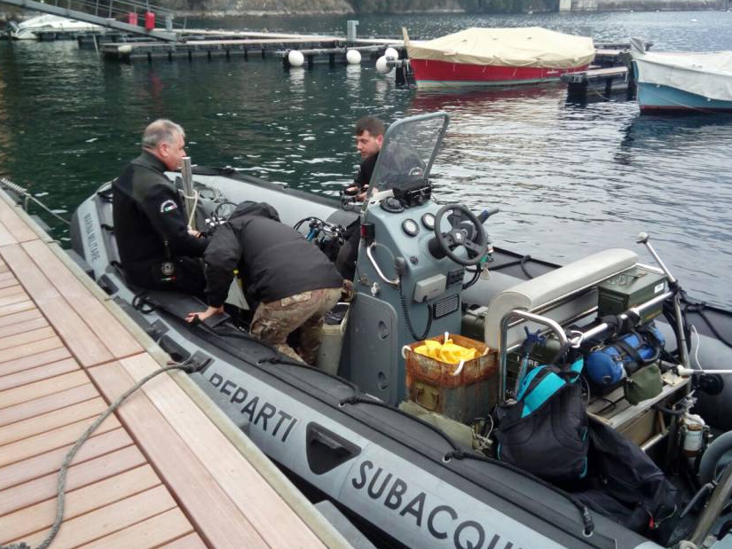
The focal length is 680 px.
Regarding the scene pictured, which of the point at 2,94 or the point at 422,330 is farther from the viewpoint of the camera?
the point at 2,94

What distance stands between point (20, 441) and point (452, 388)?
2235mm

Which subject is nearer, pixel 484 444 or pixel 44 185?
pixel 484 444

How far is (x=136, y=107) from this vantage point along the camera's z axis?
73.4ft

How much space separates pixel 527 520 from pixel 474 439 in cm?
80

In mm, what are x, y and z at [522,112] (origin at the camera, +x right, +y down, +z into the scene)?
(5385, -5605, 23562)

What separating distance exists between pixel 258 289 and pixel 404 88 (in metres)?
25.6

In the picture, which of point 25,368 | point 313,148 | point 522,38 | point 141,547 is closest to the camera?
point 141,547

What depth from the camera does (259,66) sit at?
33.1 meters

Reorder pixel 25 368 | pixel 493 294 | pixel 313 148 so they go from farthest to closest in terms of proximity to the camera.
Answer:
1. pixel 313 148
2. pixel 493 294
3. pixel 25 368

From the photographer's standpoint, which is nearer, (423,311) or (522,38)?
(423,311)

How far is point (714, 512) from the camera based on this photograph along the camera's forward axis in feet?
9.61

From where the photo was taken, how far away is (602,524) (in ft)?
10.2

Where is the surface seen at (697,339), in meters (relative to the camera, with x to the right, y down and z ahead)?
(2.30, 0.45, 4.77)

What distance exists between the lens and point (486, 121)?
21893 mm

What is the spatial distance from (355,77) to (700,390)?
28448 mm

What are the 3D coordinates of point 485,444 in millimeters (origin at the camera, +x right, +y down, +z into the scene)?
(673, 956, 3871)

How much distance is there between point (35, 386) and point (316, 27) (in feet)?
213

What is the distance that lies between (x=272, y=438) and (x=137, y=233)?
2067 millimetres

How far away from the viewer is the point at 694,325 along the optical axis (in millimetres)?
5029

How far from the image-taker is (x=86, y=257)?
697 centimetres

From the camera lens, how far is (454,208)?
4634mm

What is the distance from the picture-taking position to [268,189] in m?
7.92
